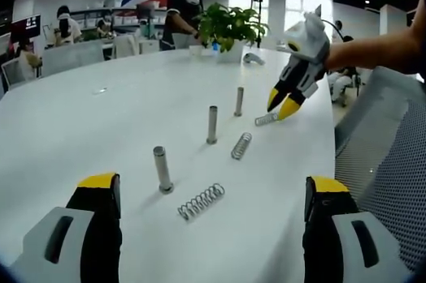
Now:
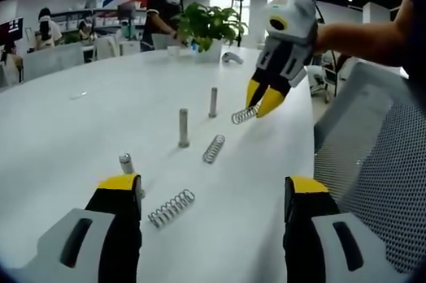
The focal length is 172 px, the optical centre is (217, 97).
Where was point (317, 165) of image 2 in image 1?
[338, 165]
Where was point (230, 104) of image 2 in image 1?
[254, 104]
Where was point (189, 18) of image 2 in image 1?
[211, 18]
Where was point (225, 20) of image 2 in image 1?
[246, 21]
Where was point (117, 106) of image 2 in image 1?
[142, 103]
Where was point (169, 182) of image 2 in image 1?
[198, 176]
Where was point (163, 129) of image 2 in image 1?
[189, 126]
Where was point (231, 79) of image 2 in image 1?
[253, 80]
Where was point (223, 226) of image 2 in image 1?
[251, 219]
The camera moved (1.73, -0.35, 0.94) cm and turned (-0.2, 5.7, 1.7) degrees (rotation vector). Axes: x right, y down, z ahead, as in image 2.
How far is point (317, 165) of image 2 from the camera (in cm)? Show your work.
Match in image 1: (338, 165)
Lens distortion: too large to triangulate
Depth: about 23.1 cm
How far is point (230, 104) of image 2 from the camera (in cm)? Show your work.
Match in image 1: (254, 104)
Lens distortion: small
Corrected for the turn = (254, 104) rotated by (0.2, -5.7, -1.7) degrees = (237, 102)
Shift in x = 237 - 230 = 7 px, too small to triangulate
Depth: about 40.7 cm
